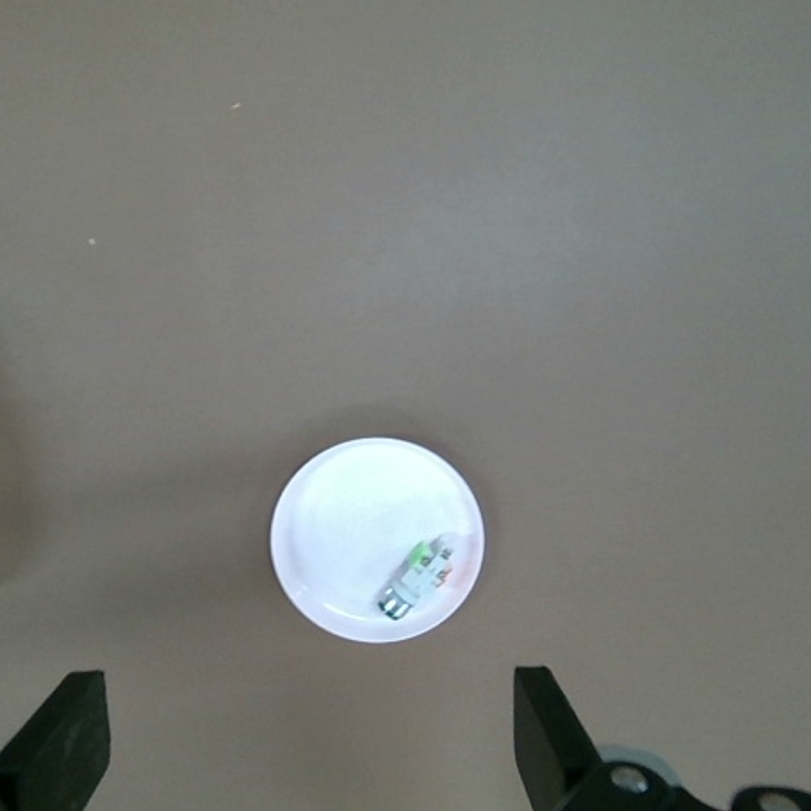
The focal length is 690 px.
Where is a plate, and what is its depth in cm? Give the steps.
Pixel: (375, 498)
Opposite edges: (271, 540), (483, 540)
Size in the image = 483 - 271 = 212 px
Physical size: about 18.5 cm
Depth = focal length * physical size / size in the image = 690 * 18.5 / 212 = 60.2 cm
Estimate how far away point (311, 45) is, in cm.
55.9
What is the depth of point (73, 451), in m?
0.615
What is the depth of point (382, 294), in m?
0.586
